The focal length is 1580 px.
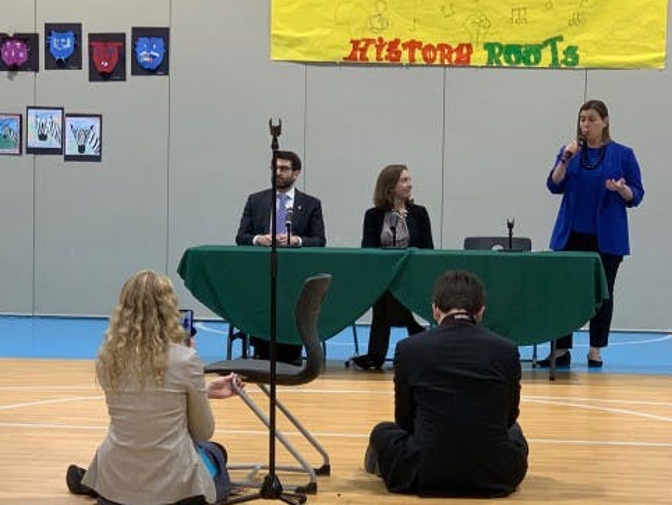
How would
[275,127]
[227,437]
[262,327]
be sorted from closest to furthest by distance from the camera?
1. [275,127]
2. [227,437]
3. [262,327]

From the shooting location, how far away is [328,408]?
8927 millimetres

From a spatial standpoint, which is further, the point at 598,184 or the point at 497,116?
the point at 497,116

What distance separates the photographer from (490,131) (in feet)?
44.0

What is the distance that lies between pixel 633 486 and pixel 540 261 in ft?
11.1

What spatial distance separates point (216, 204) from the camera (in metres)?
13.7

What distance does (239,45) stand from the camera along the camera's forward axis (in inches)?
535

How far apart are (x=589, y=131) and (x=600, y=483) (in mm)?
4746

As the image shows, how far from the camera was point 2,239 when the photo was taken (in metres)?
13.8

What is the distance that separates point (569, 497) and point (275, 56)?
25.2ft

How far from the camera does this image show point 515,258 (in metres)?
10.0

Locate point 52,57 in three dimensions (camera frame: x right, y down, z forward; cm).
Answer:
(-243, -167, 1366)

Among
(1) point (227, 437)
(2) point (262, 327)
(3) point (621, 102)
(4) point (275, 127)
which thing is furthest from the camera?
(3) point (621, 102)

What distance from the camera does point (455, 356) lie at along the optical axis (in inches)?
243

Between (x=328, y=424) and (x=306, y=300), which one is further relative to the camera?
(x=328, y=424)

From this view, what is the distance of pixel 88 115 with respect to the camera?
1370cm

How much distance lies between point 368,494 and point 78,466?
1262mm

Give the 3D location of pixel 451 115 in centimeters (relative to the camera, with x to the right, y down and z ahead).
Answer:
(97, -116, 1345)

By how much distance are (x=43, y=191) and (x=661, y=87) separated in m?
5.34

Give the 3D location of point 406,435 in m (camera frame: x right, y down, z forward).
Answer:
(0.29, 0.75, 6.46)

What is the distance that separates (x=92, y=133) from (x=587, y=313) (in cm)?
537

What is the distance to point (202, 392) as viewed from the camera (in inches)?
234

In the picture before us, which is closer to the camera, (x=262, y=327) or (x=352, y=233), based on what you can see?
(x=262, y=327)
